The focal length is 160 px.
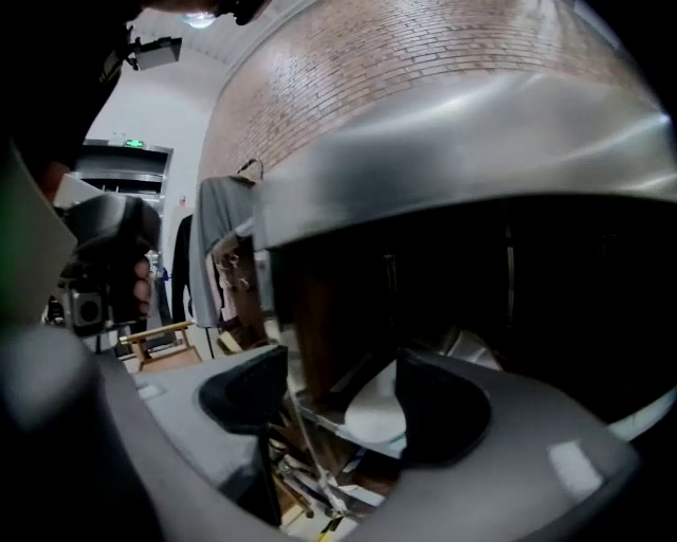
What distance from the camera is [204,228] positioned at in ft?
1.389

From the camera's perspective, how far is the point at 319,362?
0.184 metres

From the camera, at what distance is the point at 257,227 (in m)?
0.157

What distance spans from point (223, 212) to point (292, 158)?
1.842 feet

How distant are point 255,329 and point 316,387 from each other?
6.29 inches

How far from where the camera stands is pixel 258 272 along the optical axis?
0.537 ft

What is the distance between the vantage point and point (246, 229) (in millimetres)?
201

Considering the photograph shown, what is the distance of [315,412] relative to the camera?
0.541 feet

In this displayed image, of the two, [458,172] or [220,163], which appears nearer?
[458,172]

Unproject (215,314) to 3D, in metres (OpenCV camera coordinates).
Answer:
(-0.368, 0.129, 0.392)

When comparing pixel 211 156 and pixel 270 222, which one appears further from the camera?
pixel 211 156

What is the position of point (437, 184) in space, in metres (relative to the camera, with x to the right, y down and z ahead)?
(0.049, -0.044, 0.068)

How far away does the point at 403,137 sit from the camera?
2.77 inches

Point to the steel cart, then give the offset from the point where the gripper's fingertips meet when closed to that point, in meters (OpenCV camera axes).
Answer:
[455, 138], offset (0.065, -0.121, -0.050)

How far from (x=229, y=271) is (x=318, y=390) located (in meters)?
0.262

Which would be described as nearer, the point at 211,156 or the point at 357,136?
the point at 357,136

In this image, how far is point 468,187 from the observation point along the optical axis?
61 millimetres

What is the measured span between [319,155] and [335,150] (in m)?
0.014
